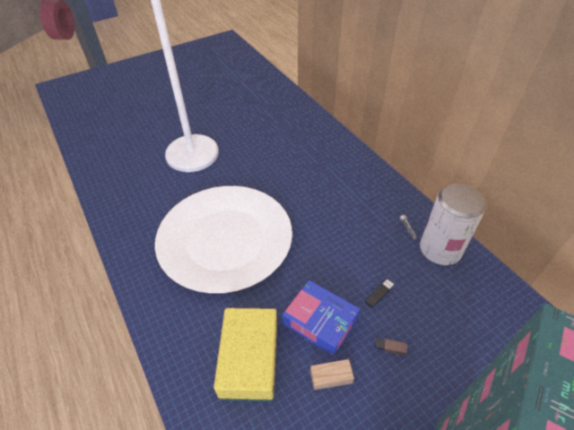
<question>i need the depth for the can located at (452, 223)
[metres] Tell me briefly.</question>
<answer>Roughly 0.581 m.</answer>
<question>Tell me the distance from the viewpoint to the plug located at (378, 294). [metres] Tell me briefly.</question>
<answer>0.614 m.</answer>
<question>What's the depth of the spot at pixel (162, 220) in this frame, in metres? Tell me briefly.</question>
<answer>That's 0.702 m.</answer>
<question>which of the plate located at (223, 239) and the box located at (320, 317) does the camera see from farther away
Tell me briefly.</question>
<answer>The plate.</answer>
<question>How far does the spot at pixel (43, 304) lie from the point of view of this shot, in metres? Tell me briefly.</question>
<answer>The camera is 1.413 m from the spot at pixel (43, 304).</answer>
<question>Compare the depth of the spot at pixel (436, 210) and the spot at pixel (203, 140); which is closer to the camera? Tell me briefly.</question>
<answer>The spot at pixel (436, 210) is nearer the lens.</answer>
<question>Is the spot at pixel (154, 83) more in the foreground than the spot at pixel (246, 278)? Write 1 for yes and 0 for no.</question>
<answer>0</answer>
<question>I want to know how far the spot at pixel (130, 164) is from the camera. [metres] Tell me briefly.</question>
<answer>0.823 m.</answer>
